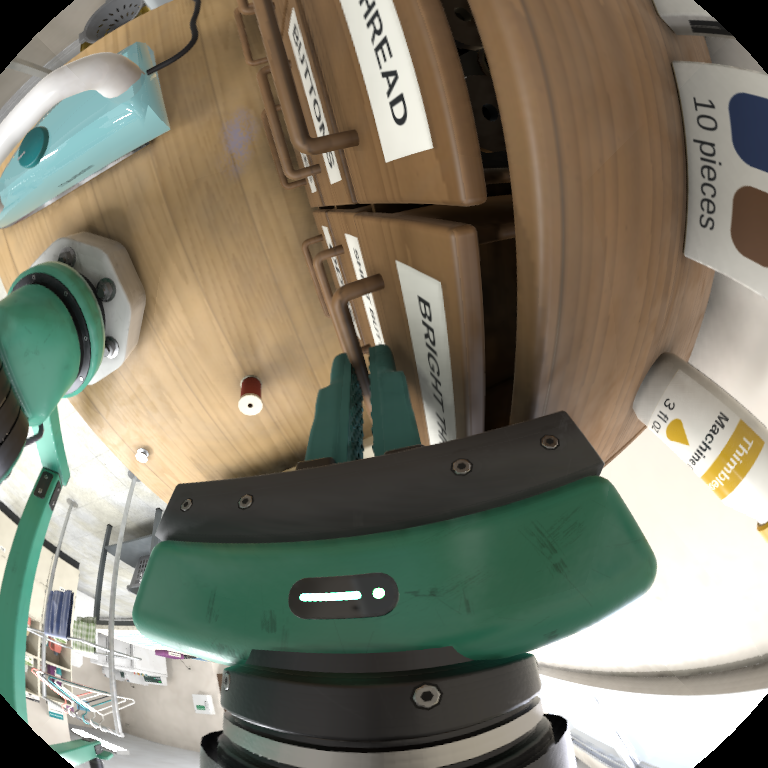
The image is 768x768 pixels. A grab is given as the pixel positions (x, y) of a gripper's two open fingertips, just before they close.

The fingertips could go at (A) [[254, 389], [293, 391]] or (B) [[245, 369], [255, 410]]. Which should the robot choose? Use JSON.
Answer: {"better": "B", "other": "finger_hits_object"}

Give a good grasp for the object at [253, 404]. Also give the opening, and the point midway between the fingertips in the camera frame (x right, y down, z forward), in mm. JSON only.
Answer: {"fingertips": [[231, 389], [270, 391]], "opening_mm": 51, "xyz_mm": [-167, 8, 348]}

